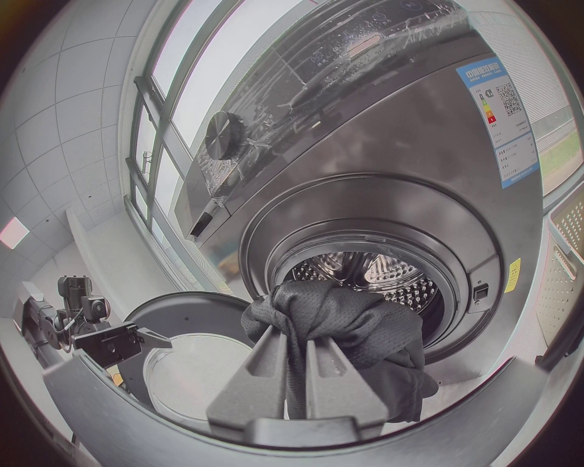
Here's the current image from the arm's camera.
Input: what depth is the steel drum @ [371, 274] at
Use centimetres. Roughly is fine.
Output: around 53 centimetres
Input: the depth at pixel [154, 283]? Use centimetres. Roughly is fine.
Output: around 274 centimetres
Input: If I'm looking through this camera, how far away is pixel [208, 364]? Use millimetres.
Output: around 237 millimetres
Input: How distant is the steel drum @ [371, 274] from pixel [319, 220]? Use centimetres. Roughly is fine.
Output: around 45 centimetres
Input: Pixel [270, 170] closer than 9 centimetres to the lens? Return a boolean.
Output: false
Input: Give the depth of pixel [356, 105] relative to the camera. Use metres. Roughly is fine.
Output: around 0.10 metres
